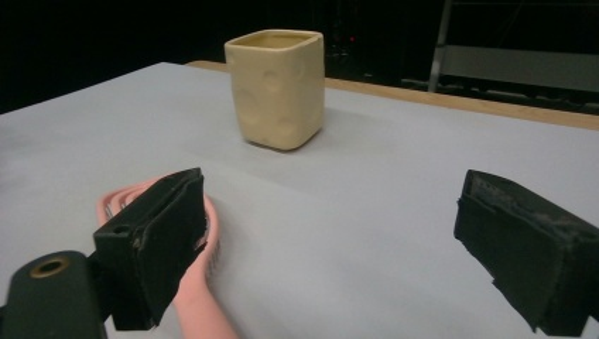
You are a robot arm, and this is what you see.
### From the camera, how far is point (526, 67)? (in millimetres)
Around 1396 mm

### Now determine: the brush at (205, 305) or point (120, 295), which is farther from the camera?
The brush at (205, 305)

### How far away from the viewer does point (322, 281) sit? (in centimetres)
Around 20.5 cm

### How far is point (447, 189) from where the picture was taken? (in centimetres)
Around 27.3 cm

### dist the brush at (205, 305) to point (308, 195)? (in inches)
Around 5.4 in

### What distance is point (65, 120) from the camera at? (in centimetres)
Around 45.1 cm

